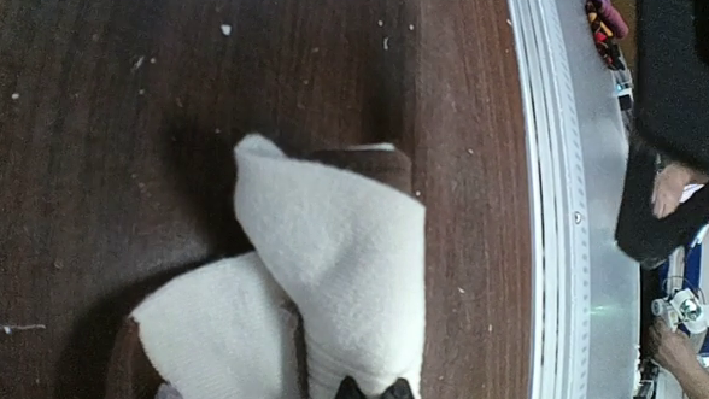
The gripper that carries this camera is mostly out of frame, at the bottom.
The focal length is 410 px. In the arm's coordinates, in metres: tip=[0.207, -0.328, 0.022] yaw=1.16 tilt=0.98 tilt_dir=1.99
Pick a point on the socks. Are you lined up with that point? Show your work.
Socks: pixel (335, 259)
Spot straight below the gripper: (324, 383)
Offset right in the picture: about -0.019 m, ignoring height (the point only appears right of the landing spot because of the viewpoint)
Offset up in the picture: about 0.034 m
Picture right, in the arm's axes = (cos(yaw), sin(yaw)) = (cos(1.16), sin(1.16)) = (0.399, 0.917)
Picture up, in the arm's axes = (-sin(yaw), cos(yaw)) = (-0.917, 0.399)
Move = offset right * picture right + offset up * picture up = -0.019 * (0.399, 0.917) + 0.034 * (-0.917, 0.399) = (-0.039, -0.004) m
Target = tip + move = (0.207, -0.328) + (-0.039, -0.004) = (0.168, -0.332) m
Distance to move = sqrt((-0.039)^2 + (-0.004)^2) = 0.039 m
Lined up (within 0.02 m)? 0.039 >= 0.02, so no
